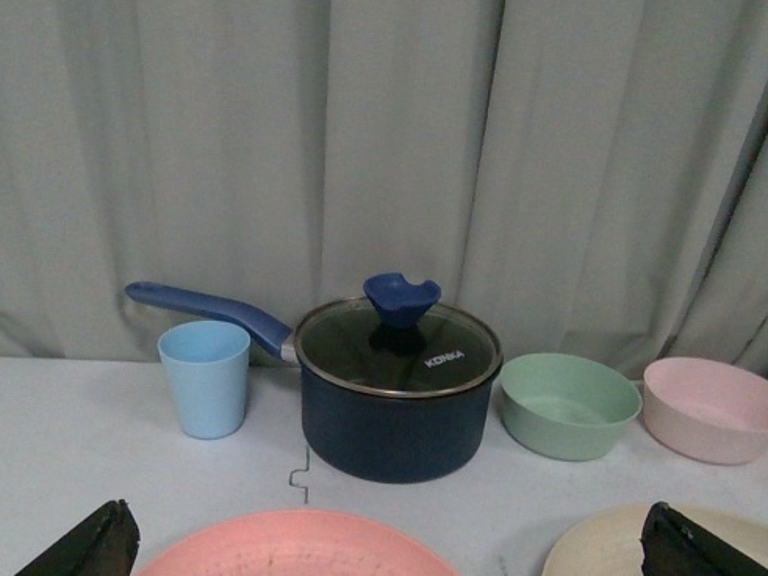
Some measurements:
Please indicate whether the beige plate near (588, 561) is to the left or right of the robot's gripper in the image.
Right
I need the gripper to get away from the beige plate near (588, 561). In the image, should it go down or up?
Up
Horizontally, is the gripper to the left or right of the light blue cup in the frame?
Right
In image coordinates, must the beige plate near (588, 561) move up or down to reach the light blue cup?
Up
